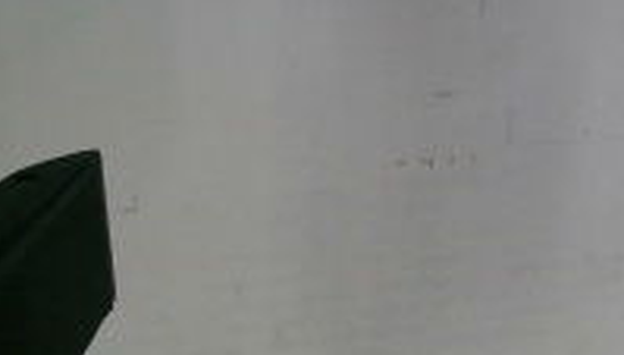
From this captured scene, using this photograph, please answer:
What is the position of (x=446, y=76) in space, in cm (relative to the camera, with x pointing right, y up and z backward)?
(5.3, 3.9, -26.3)

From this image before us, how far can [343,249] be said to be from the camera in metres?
0.282

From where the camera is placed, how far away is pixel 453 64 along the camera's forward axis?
0.858 ft

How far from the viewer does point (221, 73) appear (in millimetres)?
256

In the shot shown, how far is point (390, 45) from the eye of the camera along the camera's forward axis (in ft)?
0.845

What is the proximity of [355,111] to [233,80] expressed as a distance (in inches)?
1.91

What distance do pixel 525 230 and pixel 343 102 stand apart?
0.315 ft

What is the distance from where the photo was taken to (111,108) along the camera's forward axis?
25.7cm

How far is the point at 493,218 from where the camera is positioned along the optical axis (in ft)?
0.928

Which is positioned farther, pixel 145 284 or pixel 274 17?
pixel 145 284

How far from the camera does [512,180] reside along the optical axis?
0.278 metres

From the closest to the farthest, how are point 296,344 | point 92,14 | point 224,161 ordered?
point 92,14, point 224,161, point 296,344

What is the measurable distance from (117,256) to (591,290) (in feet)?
0.660

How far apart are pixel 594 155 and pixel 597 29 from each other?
52mm

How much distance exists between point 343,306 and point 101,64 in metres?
0.137

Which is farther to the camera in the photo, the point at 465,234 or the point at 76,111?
the point at 465,234

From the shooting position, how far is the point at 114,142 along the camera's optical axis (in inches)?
10.30

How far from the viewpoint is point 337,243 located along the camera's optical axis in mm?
281

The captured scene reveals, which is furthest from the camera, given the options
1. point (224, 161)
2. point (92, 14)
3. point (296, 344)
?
point (296, 344)

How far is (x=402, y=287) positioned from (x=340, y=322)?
30 mm

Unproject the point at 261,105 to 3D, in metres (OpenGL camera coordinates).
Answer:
(-0.019, 0.028, -0.261)

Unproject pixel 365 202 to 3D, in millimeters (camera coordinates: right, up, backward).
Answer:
(22, -10, -276)
